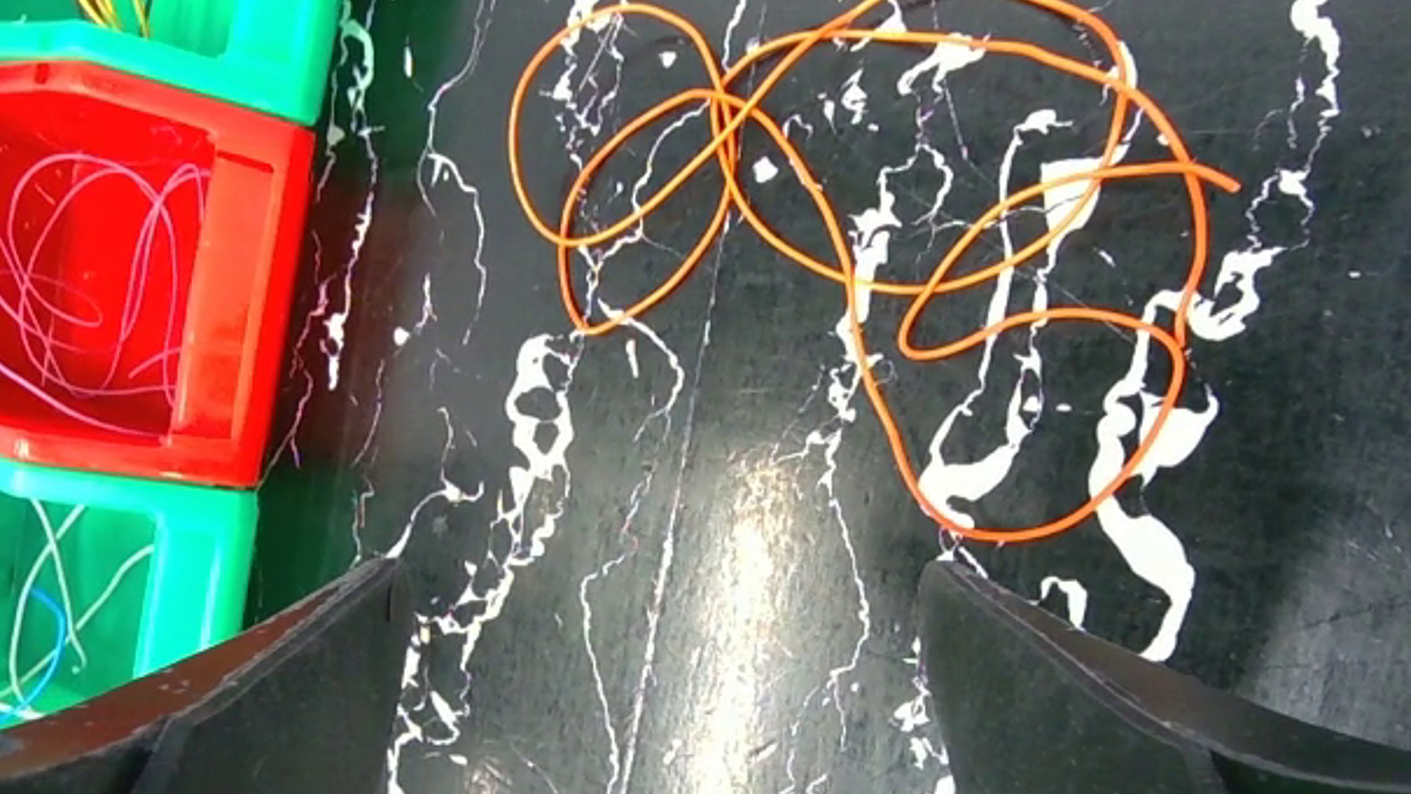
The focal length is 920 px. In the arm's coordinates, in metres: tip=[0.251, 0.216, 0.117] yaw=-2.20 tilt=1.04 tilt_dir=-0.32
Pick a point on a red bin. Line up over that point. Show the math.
Red bin: pixel (110, 218)
Going straight down, the gripper lands at: (849, 567)
Gap right in the picture: about -0.304 m
Gap up in the picture: about 0.145 m
Picture right, in the arm's axes = (cos(yaw), sin(yaw)) = (cos(-2.20), sin(-2.20)) = (-0.589, -0.808)
Picture up, in the arm's axes = (-sin(yaw), cos(yaw)) = (0.808, -0.589)
Move = gap right * picture right + gap up * picture up = -0.304 * (-0.589, -0.808) + 0.145 * (0.808, -0.589) = (0.296, 0.160) m
New position = tip + move = (0.251, 0.216) + (0.296, 0.160) = (0.547, 0.376) m
Length of the move = sqrt(0.296^2 + 0.160^2) = 0.336 m
Lined up already (within 0.02 m)? 0.336 >= 0.02, so no
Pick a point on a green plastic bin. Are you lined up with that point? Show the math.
Green plastic bin: pixel (246, 10)
Going straight down, the gripper lands at: (849, 567)
Gap right in the picture: about -0.170 m
Gap up in the picture: about 0.174 m
Picture right, in the arm's axes = (cos(yaw), sin(yaw)) = (cos(-2.20), sin(-2.20)) = (-0.589, -0.808)
Picture up, in the arm's axes = (-sin(yaw), cos(yaw)) = (0.808, -0.589)
Move = gap right * picture right + gap up * picture up = -0.170 * (-0.589, -0.808) + 0.174 * (0.808, -0.589) = (0.241, 0.035) m
New position = tip + move = (0.251, 0.216) + (0.241, 0.035) = (0.492, 0.251) m
Length of the move = sqrt(0.241^2 + 0.035^2) = 0.244 m
Lined up (within 0.02 m)? 0.244 >= 0.02, so no
